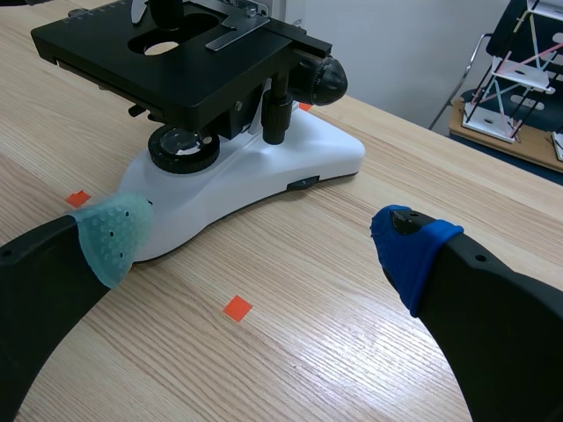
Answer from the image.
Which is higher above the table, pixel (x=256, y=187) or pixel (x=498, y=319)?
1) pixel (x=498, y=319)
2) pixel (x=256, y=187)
1) pixel (x=498, y=319)
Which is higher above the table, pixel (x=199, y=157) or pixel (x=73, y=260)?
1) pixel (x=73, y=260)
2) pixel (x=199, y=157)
1) pixel (x=73, y=260)
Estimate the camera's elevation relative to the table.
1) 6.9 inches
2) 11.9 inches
2) 11.9 inches
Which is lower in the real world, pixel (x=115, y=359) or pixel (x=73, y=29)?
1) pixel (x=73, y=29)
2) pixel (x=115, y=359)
2) pixel (x=115, y=359)
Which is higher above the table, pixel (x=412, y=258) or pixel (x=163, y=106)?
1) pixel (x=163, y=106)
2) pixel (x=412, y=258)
2) pixel (x=412, y=258)
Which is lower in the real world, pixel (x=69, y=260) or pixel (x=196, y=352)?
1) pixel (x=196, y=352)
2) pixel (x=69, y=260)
1) pixel (x=196, y=352)
